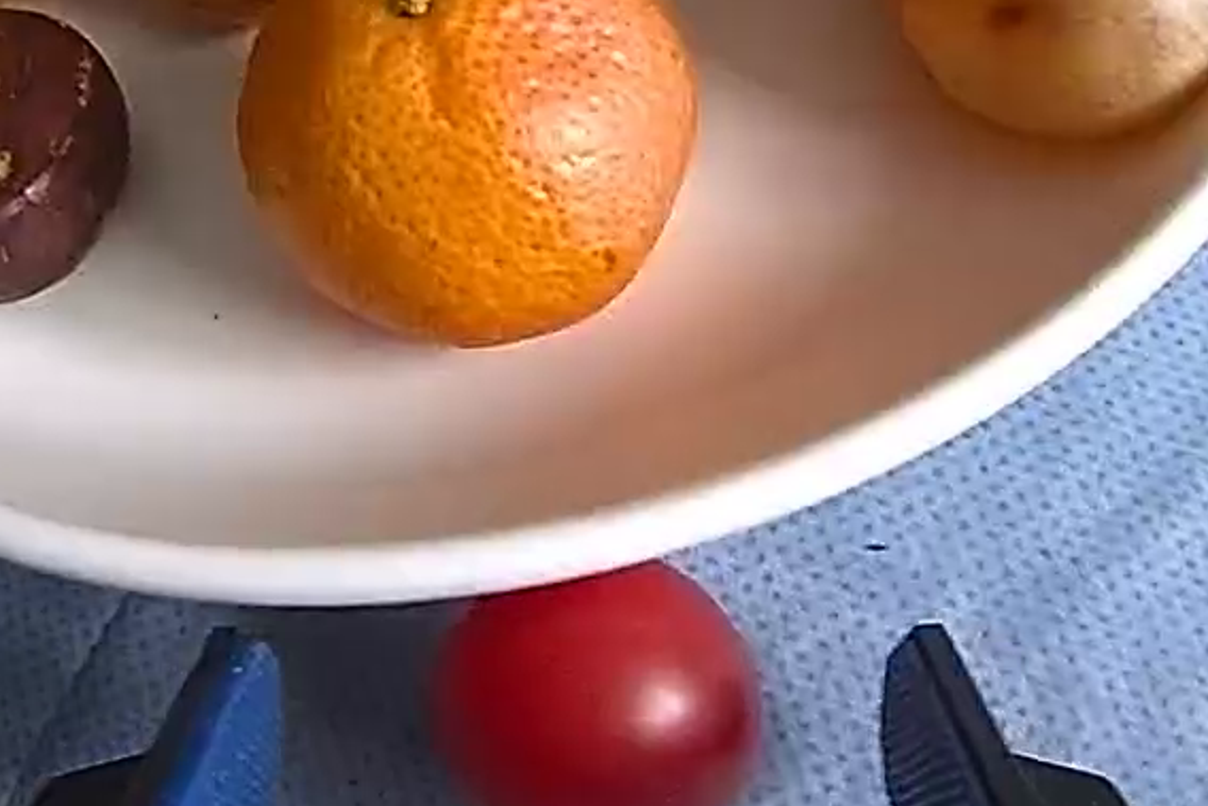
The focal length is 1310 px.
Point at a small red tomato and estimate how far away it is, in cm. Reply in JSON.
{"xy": [596, 711], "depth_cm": 11.0}
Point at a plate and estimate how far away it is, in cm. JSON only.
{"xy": [868, 269], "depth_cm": 13.9}
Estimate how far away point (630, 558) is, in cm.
10.7
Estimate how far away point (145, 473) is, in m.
0.131
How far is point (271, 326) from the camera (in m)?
0.151
